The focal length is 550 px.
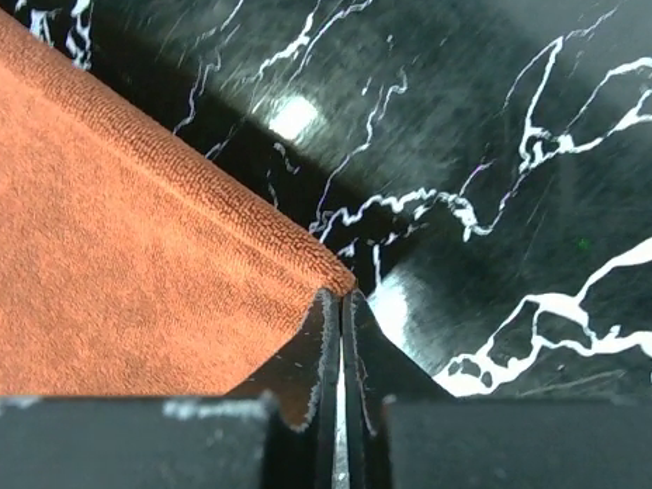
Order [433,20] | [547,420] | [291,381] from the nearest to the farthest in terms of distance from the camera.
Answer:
[547,420] < [291,381] < [433,20]

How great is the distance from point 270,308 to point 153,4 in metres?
0.125

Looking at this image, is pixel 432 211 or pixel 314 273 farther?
pixel 432 211

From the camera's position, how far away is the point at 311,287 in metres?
0.159

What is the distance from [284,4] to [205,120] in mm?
51

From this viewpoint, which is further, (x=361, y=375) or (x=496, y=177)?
(x=496, y=177)

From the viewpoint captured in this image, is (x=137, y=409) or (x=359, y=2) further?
(x=359, y=2)

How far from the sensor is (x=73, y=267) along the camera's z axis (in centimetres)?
22.7

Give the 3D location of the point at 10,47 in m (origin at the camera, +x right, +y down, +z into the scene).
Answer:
(-0.108, -0.067, 0.189)

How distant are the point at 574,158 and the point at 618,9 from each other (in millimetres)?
46

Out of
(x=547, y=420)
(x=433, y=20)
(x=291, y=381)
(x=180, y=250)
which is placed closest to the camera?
(x=547, y=420)

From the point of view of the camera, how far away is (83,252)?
223 mm

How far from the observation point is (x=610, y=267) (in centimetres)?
17.0

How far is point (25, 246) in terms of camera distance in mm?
235

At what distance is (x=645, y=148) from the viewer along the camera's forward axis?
0.162 meters

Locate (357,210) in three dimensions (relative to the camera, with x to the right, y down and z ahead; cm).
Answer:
(1.1, -1.2, 19.5)

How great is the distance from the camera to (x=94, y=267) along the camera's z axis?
22.2cm

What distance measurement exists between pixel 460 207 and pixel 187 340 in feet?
0.370

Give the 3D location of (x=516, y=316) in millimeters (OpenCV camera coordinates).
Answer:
(64, 24, 182)

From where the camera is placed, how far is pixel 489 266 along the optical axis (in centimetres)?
18.3

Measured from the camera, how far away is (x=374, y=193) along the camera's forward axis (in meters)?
0.192

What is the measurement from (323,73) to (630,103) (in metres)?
0.100

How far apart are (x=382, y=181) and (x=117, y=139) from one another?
0.089 meters
